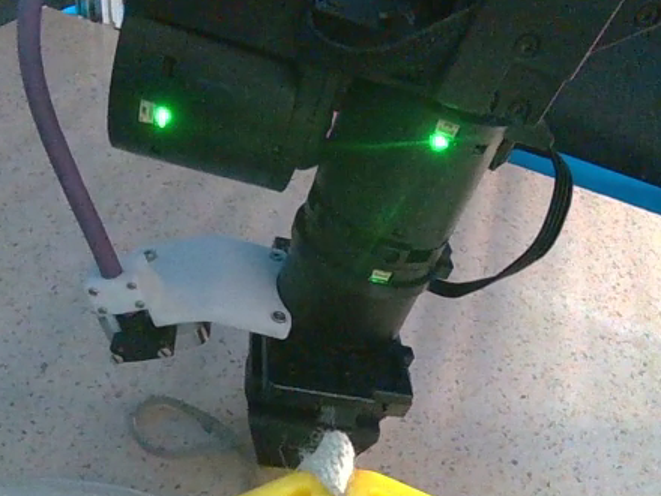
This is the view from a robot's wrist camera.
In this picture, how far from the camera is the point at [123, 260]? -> 8.8 inches
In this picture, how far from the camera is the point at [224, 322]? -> 8.9 inches
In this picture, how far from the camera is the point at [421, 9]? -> 6.8 inches
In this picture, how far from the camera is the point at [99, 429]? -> 11.6 inches
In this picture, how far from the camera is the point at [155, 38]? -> 6.4 inches
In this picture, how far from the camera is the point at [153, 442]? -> 11.6 inches
